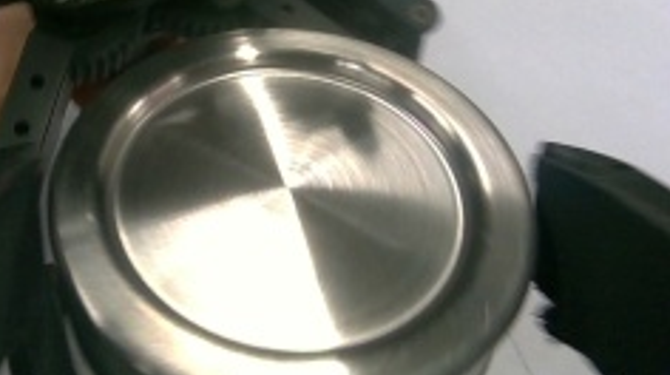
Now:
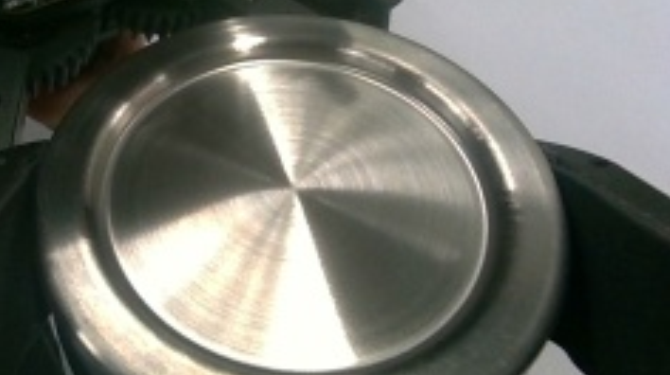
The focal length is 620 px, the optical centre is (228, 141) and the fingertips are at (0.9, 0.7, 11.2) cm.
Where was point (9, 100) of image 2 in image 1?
[52, 84]
